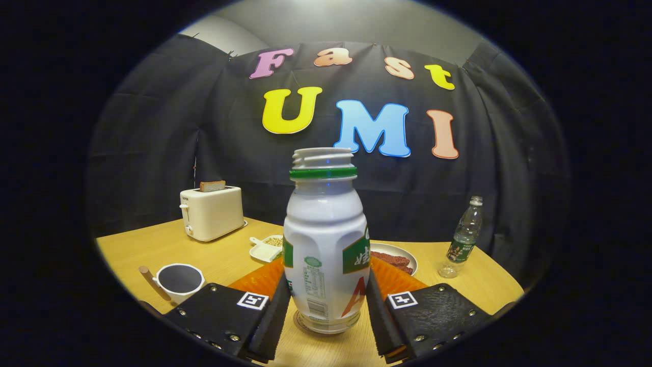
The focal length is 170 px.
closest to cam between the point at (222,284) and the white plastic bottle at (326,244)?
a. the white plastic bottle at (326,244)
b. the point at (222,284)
a
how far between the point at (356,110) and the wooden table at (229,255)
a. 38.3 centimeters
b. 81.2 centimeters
b
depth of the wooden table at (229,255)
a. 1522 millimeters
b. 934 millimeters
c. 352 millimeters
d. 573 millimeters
c
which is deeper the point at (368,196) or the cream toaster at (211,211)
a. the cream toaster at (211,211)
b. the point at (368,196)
b
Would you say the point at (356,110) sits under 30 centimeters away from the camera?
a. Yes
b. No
b
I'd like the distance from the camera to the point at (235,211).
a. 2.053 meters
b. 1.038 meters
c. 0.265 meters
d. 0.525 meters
d
